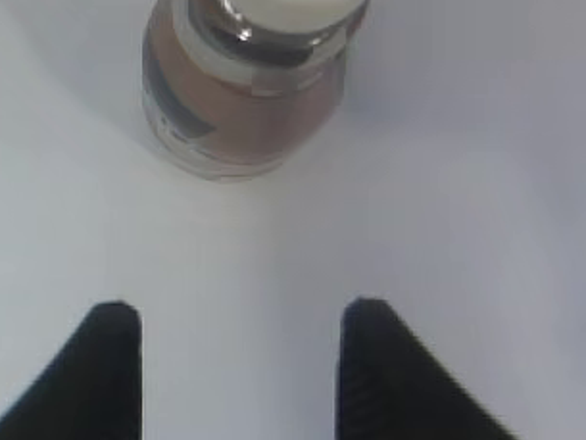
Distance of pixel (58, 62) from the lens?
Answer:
32.0 centimeters
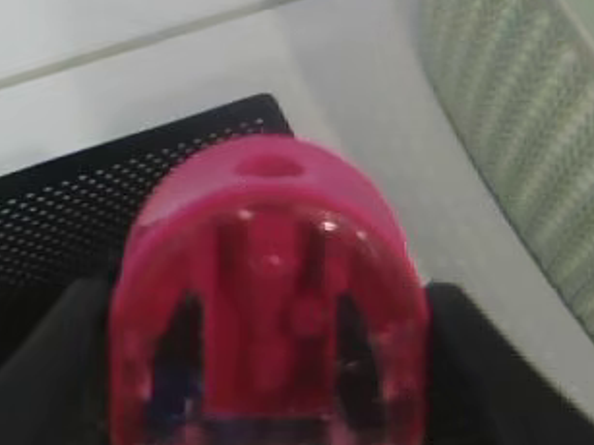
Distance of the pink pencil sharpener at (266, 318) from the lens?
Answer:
10.4 centimeters
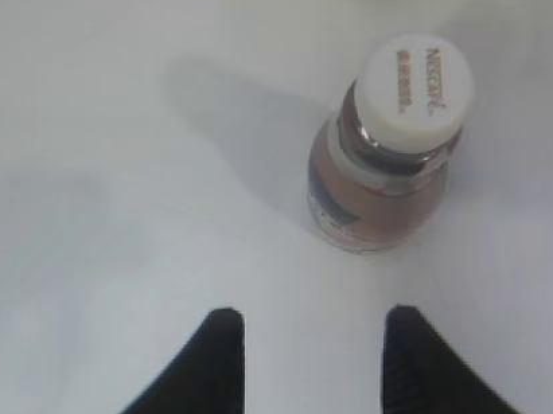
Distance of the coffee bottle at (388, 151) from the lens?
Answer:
19.2 centimeters
